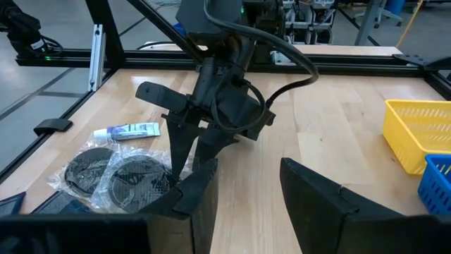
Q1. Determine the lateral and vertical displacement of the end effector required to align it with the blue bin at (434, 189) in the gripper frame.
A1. You'd move 0.220 metres right and 0.096 metres down.

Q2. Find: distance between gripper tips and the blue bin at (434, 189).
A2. About 0.266 metres from the blue bin at (434, 189).

